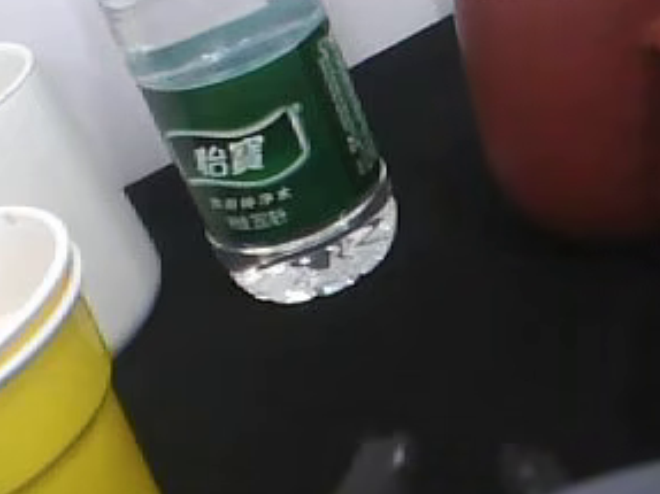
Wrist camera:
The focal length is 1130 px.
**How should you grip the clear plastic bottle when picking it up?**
Gently around its body, without squeezing hard.

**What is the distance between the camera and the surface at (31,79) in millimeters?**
About 332 millimeters.

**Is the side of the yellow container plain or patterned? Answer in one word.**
Plain

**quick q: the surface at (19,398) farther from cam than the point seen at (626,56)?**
no

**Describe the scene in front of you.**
A clear plastic water bottle with a green label stands on a black surface. A yellow container with a white rim and a white container are on the left, and a large dark red object is on the right. The background behind the surface is pale.

